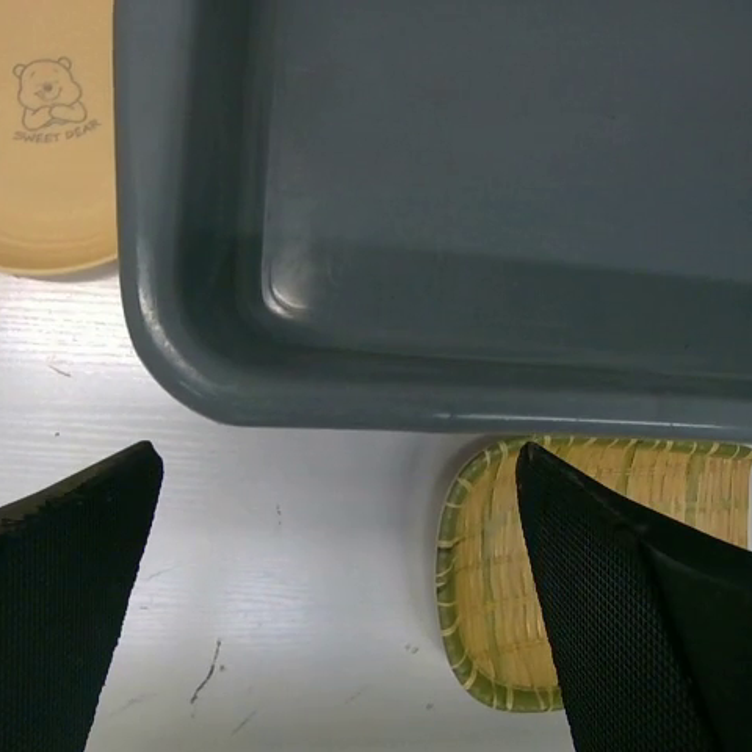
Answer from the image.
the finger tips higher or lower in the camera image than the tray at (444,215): lower
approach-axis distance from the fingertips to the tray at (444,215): 22.6 centimeters
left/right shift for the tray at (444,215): right by 5.5 centimeters
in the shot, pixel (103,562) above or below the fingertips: below
